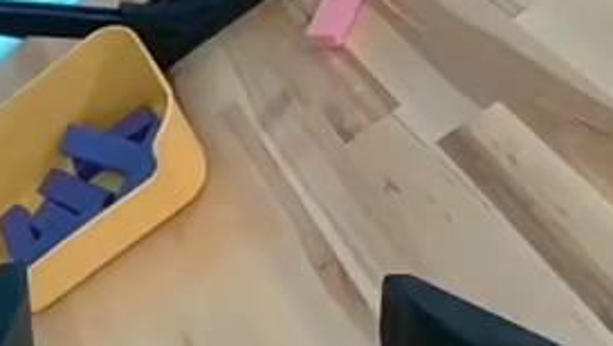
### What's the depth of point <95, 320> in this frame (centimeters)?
48.6

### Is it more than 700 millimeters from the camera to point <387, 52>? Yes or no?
no

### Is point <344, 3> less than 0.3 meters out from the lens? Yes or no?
no

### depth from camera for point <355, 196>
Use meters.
0.463

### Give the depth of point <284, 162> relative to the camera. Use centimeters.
50.1

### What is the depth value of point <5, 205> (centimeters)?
56.6

